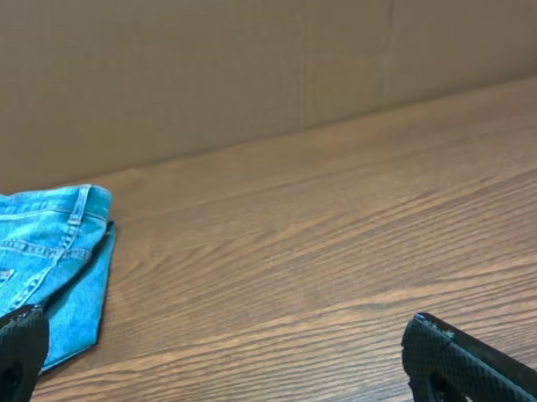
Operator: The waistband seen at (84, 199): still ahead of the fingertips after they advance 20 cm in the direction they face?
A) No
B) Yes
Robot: B
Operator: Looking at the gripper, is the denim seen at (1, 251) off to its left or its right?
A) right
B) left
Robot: B
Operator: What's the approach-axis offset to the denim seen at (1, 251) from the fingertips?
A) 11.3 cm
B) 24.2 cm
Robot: B
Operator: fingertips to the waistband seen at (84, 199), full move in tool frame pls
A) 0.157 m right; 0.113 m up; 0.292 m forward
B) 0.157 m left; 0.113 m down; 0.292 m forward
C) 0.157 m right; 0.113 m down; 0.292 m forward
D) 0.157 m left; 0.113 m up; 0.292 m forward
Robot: B
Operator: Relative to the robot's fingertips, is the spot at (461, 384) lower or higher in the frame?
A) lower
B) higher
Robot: A
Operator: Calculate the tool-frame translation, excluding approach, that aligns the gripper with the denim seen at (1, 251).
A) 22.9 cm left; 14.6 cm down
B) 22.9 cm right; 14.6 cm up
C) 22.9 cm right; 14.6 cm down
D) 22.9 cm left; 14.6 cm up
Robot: A
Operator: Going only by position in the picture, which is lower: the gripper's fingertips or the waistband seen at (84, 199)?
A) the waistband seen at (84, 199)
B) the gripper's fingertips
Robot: B
